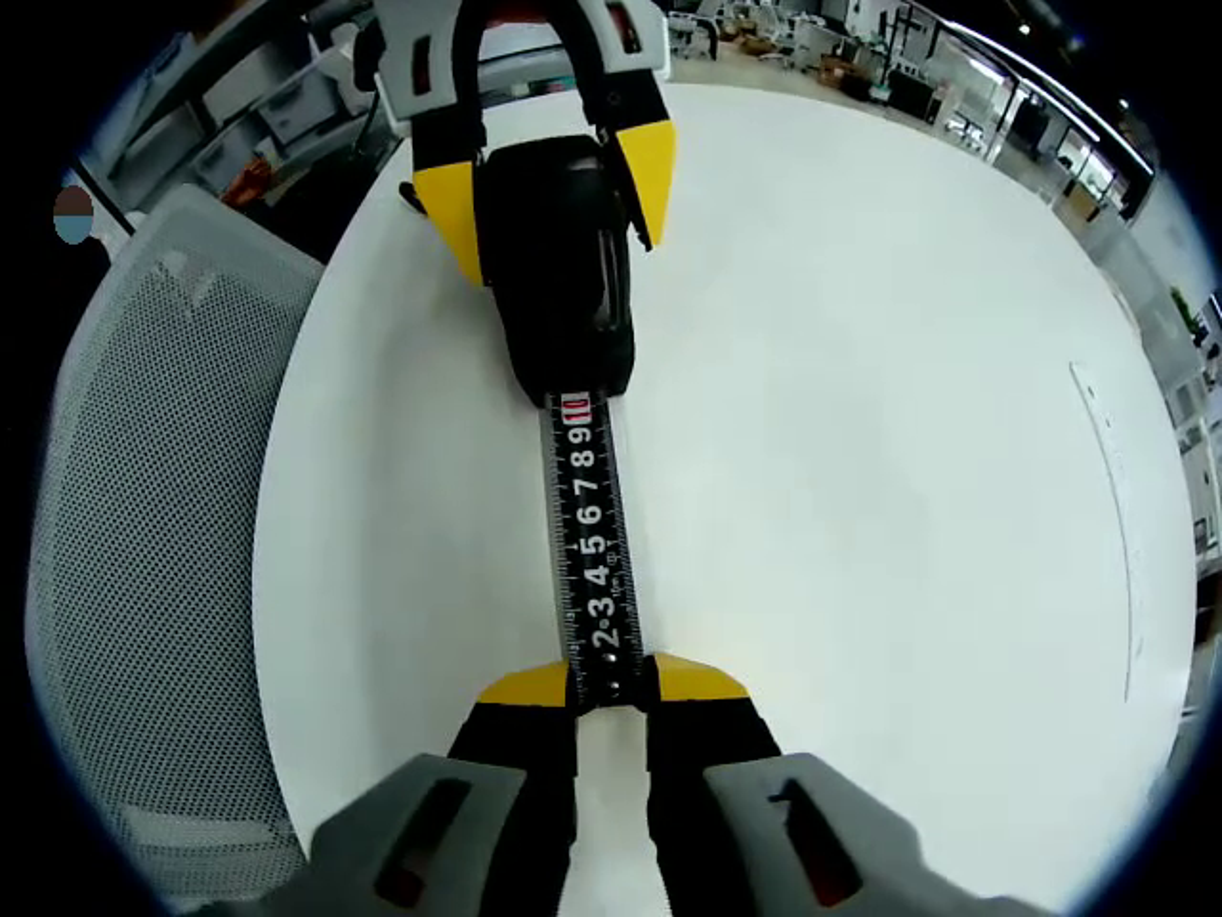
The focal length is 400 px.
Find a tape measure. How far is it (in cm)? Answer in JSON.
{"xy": [596, 591], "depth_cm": 12.1}
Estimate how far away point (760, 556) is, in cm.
13.3
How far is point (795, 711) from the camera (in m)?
0.11
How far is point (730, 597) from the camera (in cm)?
13.0
